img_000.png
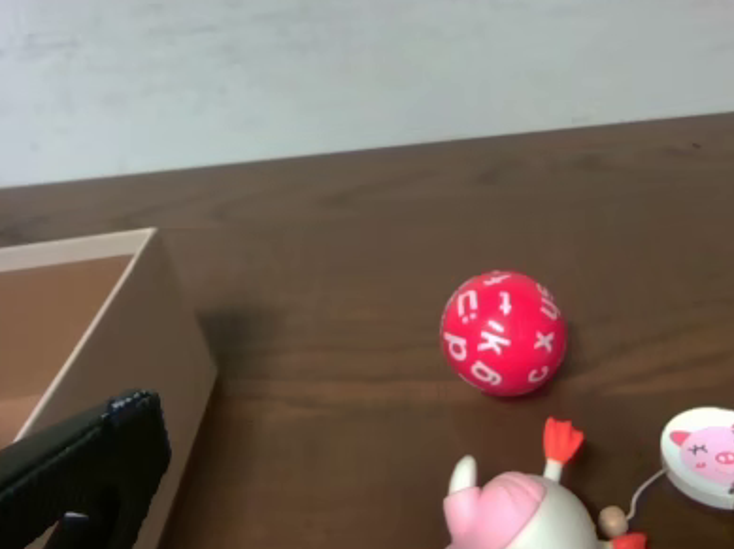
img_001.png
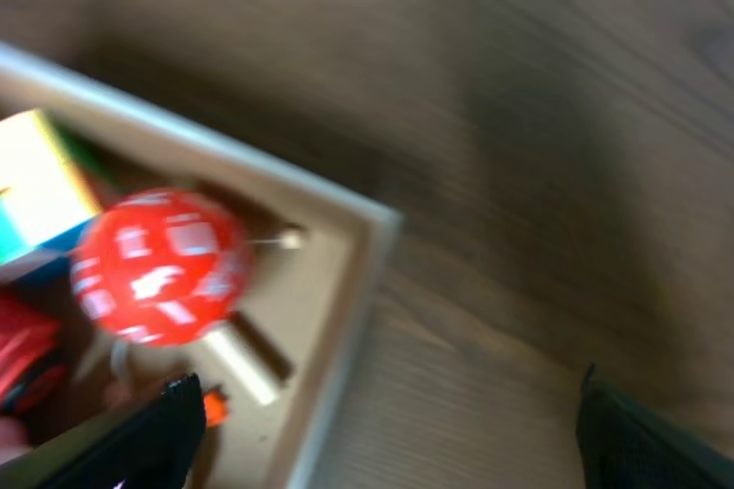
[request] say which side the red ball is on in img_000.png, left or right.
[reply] Right.
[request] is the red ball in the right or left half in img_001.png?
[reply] Left.
